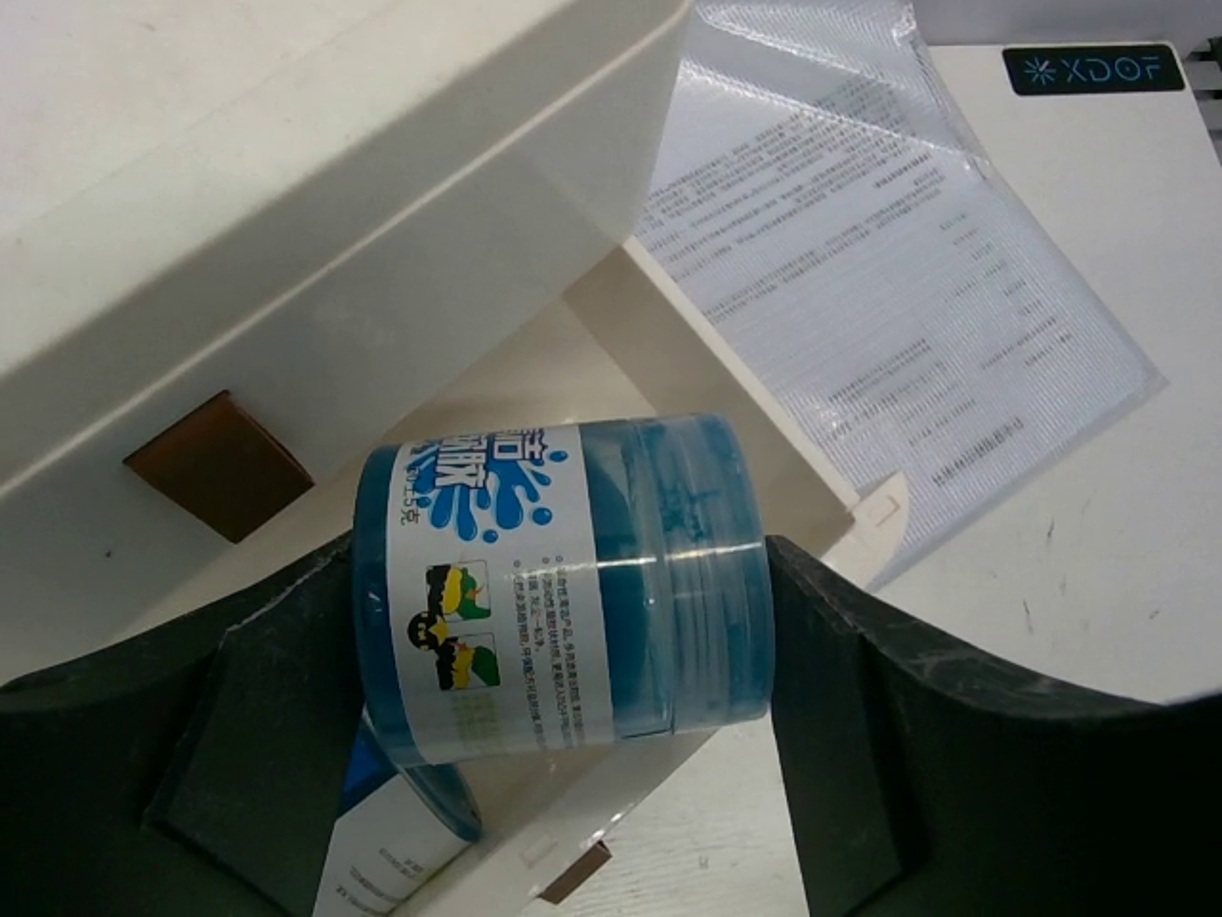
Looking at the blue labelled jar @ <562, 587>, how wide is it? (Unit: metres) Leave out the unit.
0.063
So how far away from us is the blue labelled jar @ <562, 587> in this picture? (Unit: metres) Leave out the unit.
0.112
